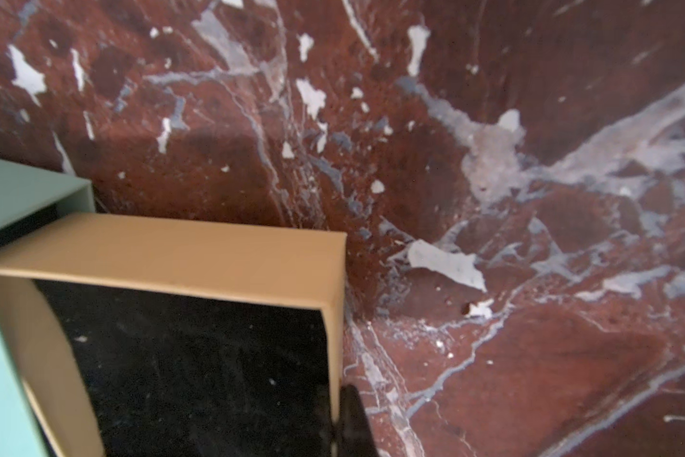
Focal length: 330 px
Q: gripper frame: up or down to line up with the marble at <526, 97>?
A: Up.
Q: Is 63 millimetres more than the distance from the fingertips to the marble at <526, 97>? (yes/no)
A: No.
